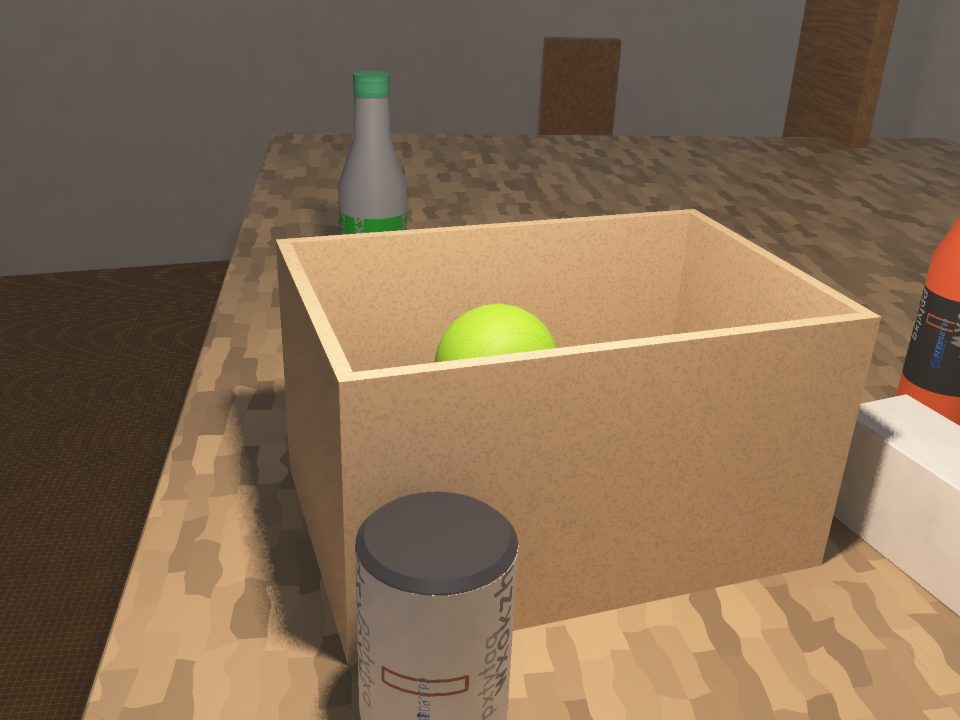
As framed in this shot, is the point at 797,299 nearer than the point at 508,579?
No

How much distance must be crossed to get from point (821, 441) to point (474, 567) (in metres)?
0.246

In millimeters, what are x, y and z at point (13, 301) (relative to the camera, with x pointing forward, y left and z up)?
(3033, 1481, 186)

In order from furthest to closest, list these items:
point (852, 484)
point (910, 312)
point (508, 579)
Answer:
1. point (910, 312)
2. point (852, 484)
3. point (508, 579)

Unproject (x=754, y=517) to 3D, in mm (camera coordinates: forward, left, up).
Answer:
(560, -161, -92)

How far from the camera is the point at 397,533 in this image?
0.431m

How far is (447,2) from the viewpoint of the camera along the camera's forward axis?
327.4cm

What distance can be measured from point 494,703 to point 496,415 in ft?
0.444

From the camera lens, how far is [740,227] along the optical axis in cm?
121.0

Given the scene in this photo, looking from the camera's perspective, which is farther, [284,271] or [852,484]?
[852,484]

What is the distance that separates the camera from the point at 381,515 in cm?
44.3

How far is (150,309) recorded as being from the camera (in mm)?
3015

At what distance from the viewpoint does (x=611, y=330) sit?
2.313 feet

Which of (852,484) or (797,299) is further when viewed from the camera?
(852,484)

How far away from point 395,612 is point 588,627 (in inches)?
6.61

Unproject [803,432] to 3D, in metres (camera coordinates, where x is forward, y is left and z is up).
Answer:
(0.543, -0.184, -0.041)

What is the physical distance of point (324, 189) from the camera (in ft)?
4.244

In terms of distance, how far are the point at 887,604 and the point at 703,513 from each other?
0.130 m

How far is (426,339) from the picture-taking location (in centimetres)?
65.7

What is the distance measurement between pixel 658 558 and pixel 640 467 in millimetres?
68

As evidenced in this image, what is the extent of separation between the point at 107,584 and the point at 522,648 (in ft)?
5.040

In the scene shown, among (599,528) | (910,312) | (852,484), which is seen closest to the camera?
(599,528)

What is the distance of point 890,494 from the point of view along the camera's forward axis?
59.5 centimetres
